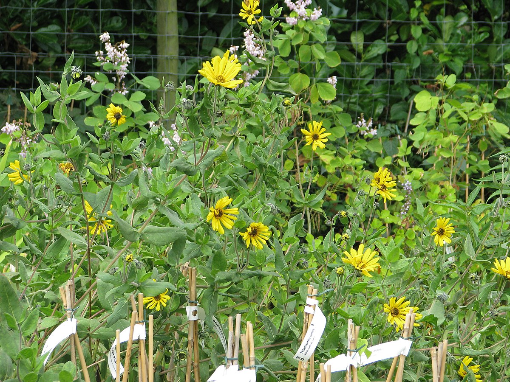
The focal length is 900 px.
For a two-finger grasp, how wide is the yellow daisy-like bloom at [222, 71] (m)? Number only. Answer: 0.07
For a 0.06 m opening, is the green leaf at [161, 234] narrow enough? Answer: Yes.
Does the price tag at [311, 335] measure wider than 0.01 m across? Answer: Yes.
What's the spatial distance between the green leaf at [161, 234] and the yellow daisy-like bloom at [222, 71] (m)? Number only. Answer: 0.30
